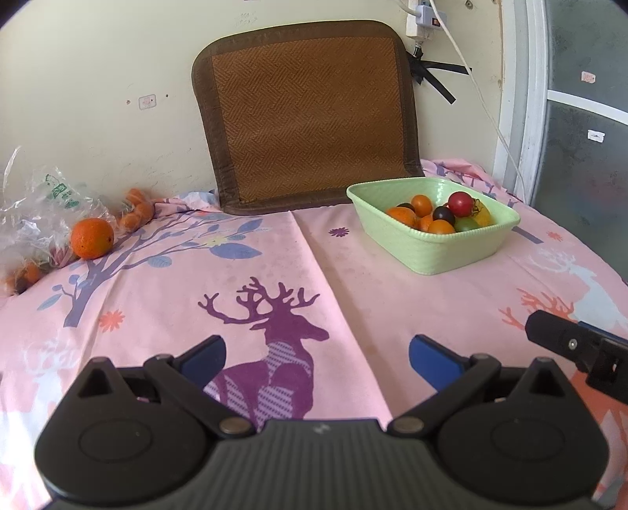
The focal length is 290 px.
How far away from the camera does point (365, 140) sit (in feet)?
1.627

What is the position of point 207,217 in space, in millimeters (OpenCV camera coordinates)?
(-183, -84, 443)

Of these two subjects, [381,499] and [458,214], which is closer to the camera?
[381,499]

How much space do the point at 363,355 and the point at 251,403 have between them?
81 millimetres

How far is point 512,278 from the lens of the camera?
272 mm

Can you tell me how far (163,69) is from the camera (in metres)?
0.361

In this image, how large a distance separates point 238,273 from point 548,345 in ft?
0.906

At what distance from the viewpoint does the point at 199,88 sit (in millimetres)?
391

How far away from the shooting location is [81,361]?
18.6 cm

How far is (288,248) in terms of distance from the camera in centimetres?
33.5

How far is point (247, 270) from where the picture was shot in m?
0.302

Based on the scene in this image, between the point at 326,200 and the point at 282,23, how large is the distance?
0.332 m

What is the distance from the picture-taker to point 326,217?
404mm

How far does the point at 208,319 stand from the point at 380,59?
19.66 inches

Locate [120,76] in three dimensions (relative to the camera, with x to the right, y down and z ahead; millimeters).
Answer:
(-355, -342, 339)

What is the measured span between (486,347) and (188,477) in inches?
8.86

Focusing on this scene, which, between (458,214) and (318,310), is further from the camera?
(458,214)

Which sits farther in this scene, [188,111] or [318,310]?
[188,111]

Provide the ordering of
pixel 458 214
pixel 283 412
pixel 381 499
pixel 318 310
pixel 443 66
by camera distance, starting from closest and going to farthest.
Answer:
pixel 381 499 → pixel 283 412 → pixel 318 310 → pixel 458 214 → pixel 443 66

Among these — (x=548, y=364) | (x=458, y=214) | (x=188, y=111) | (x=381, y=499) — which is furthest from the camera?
(x=188, y=111)

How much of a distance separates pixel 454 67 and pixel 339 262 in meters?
0.516

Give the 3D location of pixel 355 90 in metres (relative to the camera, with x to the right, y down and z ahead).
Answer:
(0.060, -0.317, 0.446)

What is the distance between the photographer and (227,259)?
32.2cm
